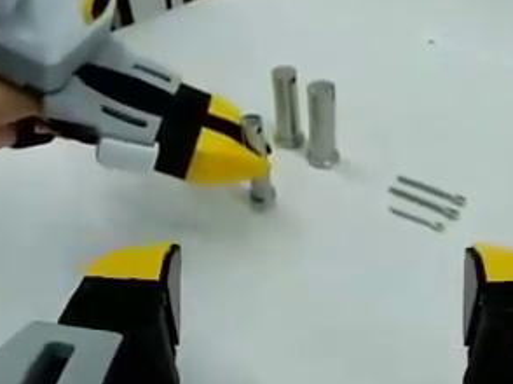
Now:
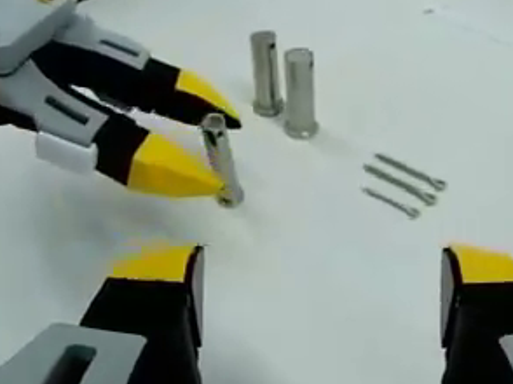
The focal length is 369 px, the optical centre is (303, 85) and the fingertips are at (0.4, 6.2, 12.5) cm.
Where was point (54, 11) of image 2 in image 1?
[95, 32]
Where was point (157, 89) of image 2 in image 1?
[193, 111]
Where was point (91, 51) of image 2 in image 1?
[126, 74]
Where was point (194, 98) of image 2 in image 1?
[226, 122]
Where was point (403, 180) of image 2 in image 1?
[426, 199]
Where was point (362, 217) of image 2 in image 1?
[388, 234]
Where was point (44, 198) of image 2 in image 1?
[69, 223]
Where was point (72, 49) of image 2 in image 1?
[108, 72]
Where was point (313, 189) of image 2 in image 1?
[340, 211]
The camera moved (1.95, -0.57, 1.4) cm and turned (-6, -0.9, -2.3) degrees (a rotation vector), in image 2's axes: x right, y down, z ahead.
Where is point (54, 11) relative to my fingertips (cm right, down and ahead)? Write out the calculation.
Match in image 1: (95, 32)
Lens distortion: too large to triangulate
Depth: about 15.7 cm
Right of the camera: about -12.9 cm
Down from the camera: about -3.8 cm
Offset = (right, down, depth) - fingertips = (-12.9, -3.8, 15.7) - (0.4, 6.2, 12.5) = (-13.3, -10.0, 3.2) cm
Is that point where the fingertips would close? no
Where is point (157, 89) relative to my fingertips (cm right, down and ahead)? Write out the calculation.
Match in image 1: (193, 111)
Lens distortion: too large to triangulate
Depth: about 20.1 cm
Right of the camera: about -8.4 cm
Down from the camera: about 0.3 cm
Offset = (right, down, depth) - fingertips = (-8.4, 0.3, 20.1) - (0.4, 6.2, 12.5) = (-8.8, -5.9, 7.6) cm
Is that point where the fingertips would close? no
